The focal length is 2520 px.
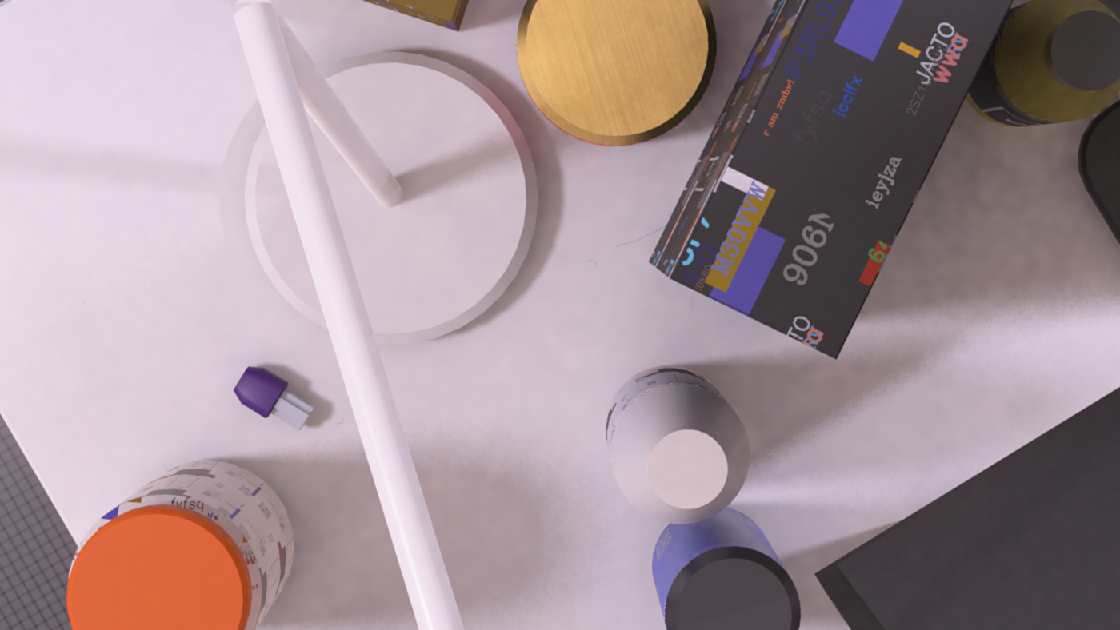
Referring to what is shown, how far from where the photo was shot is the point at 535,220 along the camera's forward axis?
42.86 inches

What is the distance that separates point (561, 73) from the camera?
1.064m

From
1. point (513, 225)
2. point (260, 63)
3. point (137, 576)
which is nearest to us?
point (260, 63)

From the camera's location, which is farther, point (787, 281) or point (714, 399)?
point (714, 399)

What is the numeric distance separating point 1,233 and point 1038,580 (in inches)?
20.84

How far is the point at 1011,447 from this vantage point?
1.108 metres

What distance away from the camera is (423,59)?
3.554 feet

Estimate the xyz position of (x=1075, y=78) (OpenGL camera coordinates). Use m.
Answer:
(0.194, 0.089, -0.948)

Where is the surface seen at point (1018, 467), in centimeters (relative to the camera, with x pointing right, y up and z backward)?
(16.9, -5.6, -92.9)

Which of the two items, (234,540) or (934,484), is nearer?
(234,540)

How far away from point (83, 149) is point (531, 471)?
0.241m

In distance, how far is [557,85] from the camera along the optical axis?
106.4 cm

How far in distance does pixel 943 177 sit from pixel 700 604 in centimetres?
24.2

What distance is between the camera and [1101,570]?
0.732 metres

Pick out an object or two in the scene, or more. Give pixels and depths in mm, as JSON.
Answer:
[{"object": "bottle", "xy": [1050, 64], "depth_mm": 953}, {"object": "plug", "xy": [271, 396], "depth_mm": 1091}]

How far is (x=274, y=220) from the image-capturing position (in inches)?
42.66

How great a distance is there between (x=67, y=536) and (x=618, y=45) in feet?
3.601

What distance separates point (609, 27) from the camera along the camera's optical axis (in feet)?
3.487
